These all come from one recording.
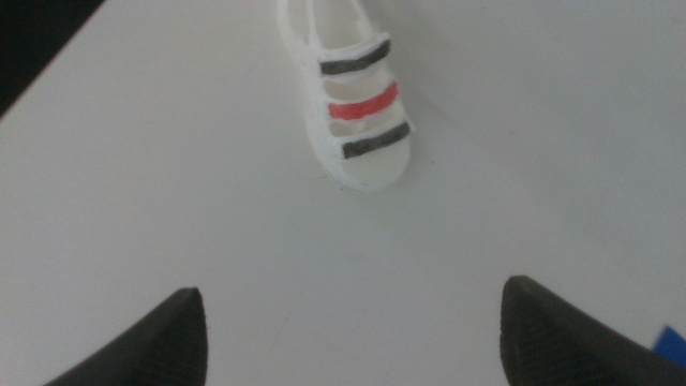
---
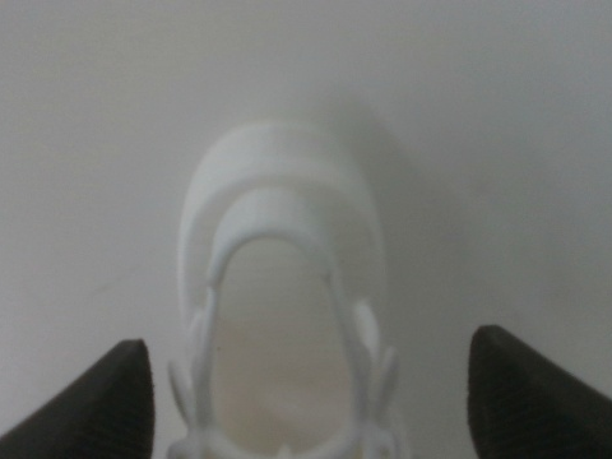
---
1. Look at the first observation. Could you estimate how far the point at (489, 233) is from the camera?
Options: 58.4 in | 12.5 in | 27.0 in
12.5 in
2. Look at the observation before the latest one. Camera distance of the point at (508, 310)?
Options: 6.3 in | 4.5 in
4.5 in
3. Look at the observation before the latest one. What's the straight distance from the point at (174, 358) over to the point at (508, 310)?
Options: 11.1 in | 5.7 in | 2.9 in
2.9 in
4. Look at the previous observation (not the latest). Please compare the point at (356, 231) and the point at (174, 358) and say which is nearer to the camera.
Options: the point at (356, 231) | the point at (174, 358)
the point at (174, 358)
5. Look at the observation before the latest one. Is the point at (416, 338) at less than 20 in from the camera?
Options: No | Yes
Yes
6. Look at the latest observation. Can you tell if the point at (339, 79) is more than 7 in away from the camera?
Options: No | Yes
No
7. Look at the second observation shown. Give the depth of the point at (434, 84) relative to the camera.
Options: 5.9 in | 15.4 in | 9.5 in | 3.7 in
5.9 in
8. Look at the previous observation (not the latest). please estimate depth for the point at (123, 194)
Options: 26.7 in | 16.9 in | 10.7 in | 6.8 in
10.7 in
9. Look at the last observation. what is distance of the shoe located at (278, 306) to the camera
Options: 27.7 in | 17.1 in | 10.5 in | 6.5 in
6.5 in
